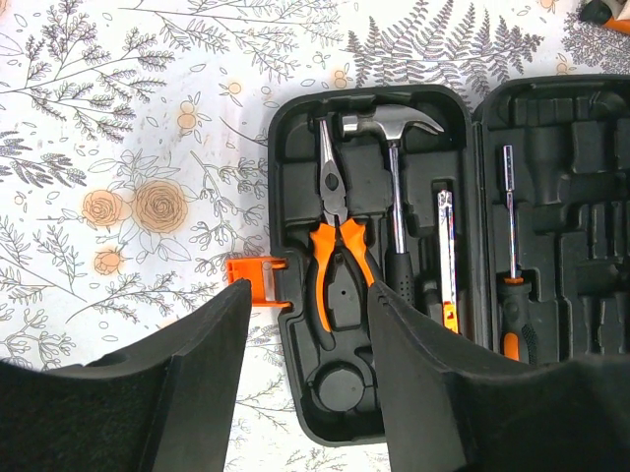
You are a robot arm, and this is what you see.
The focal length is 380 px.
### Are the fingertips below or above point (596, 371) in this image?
above

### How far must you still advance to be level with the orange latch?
approximately 3.2 inches

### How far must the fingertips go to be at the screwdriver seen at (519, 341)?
approximately 8.5 inches

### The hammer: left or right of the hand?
right

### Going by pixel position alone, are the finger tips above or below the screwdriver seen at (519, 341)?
above

